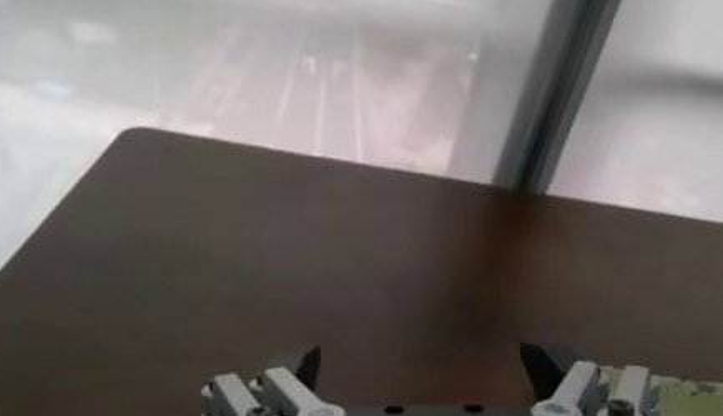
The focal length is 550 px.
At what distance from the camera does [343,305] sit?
0.442 metres

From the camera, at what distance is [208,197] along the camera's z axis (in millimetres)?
540

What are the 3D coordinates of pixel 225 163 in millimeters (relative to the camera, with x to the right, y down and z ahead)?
(-144, -46, 598)

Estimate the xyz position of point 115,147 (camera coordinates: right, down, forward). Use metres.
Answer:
(-0.254, -0.062, 0.589)

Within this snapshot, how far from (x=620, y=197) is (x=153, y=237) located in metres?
0.757

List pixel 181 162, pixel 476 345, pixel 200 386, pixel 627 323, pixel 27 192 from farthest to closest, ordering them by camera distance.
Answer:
pixel 27 192, pixel 181 162, pixel 627 323, pixel 476 345, pixel 200 386

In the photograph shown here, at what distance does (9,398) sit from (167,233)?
18.4 centimetres

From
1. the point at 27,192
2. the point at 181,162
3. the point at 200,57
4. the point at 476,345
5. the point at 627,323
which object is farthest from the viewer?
the point at 27,192

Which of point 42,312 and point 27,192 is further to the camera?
point 27,192

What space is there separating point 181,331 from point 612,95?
71.2 cm

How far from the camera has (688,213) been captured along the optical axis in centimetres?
92.3

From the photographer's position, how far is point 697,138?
85.0 cm

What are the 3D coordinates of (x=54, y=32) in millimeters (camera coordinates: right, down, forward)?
(-396, -226, 741)

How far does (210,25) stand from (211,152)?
222 mm

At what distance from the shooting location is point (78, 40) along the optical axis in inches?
29.39

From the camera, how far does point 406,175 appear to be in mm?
646

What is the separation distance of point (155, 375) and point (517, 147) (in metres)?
0.640

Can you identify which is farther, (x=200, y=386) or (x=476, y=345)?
(x=476, y=345)

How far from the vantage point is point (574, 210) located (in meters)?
0.645

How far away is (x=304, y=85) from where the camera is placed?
2.577 ft

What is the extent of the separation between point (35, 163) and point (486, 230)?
65.8 cm

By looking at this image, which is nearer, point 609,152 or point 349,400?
point 349,400

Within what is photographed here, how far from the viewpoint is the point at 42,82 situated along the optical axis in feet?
2.534
